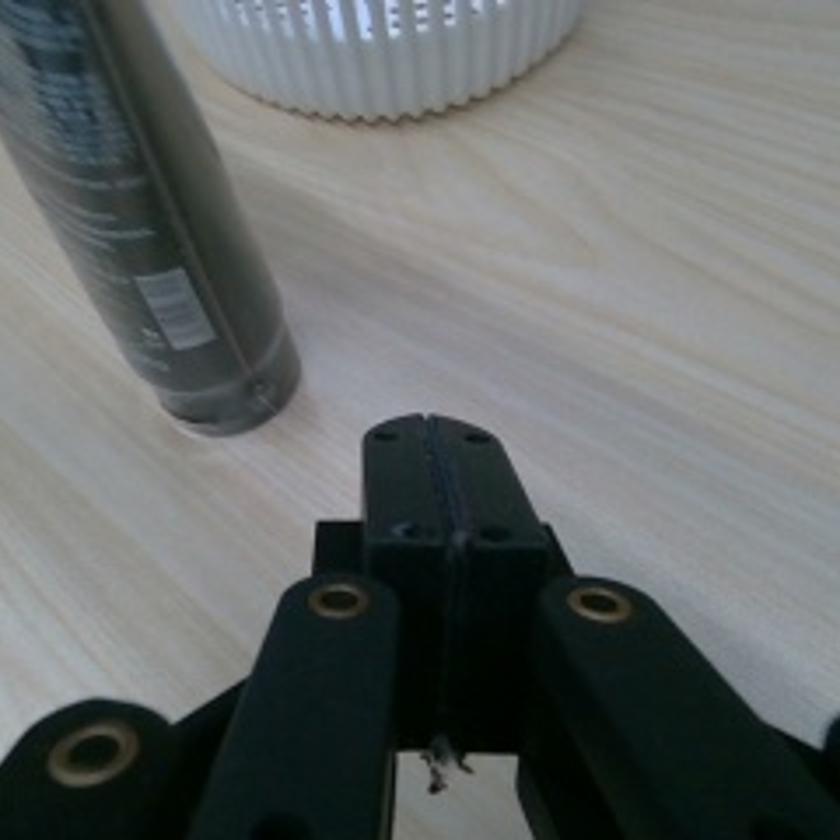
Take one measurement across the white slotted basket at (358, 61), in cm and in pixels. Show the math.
Actual size ≈ 10.7 cm
Opposite edges: (208, 59), (540, 59)
Apparent size = 540 - 208 = 332 px
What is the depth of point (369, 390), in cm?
19.0
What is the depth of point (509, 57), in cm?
22.6
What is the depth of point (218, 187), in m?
0.138
